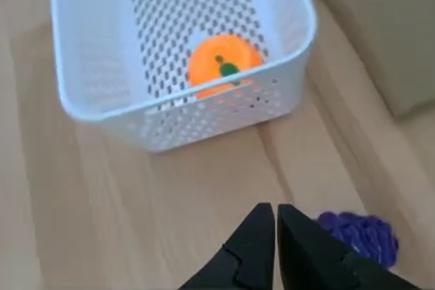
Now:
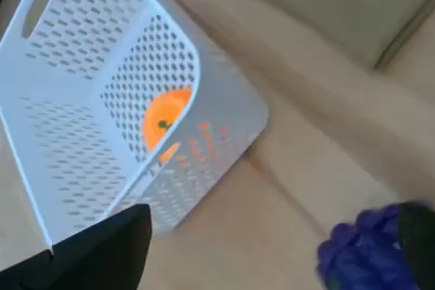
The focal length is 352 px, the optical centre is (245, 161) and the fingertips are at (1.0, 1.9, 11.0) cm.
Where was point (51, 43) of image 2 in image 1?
out of view
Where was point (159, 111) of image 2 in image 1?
[221, 47]
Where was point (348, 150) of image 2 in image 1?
[346, 162]
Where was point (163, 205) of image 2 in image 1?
[165, 130]
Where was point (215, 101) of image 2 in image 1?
[294, 68]
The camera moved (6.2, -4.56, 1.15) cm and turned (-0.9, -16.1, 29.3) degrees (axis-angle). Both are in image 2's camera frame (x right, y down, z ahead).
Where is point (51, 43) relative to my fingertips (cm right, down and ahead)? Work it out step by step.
Same point in image 1: out of view, so can't triangulate
Estimated depth ≈ 28.3 cm
Right of the camera ≈ -15.8 cm
Down from the camera ≈ -9.6 cm
Offset = (right, down, depth) - fingertips = (-15.8, -9.6, 28.3) - (1.0, 1.9, 11.0) = (-16.8, -11.5, 17.3) cm
Between the fingers? no
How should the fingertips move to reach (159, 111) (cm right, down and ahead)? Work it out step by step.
Same point in image 1: (221, 47)
Lens distortion: small
Corrected for the turn = (221, 47) rotated by (0.9, 16.1, -29.3) degrees = (262, 43)
Parallax in x = 262 - 159 = 103 px
Pixels from centre = 262 - 245 = 17 px
Depth = (focal length × move right - pixels from centre × move ahead) / parallax = (352 × 6.2 - 17 × 1.15) / 103 = (2182.4 - 19.55) / 103 = 2162.85 / 103 = 21.0 cm
Right of the camera = (x - centre x) × depth / focal length = (159 - 245) × 21.0 / 352 = -5.1 cm
Down from the camera = (y - centre y) × depth / focal length = (111 - 161) × 21.0 / 352 = -3.0 cm
Offset = (right, down, depth) - fingertips = (-5.1, -3.0, 21.0) - (1.0, 1.9, 11.0) = (-6.1, -4.9, 10.0) cm
Between the fingers? no
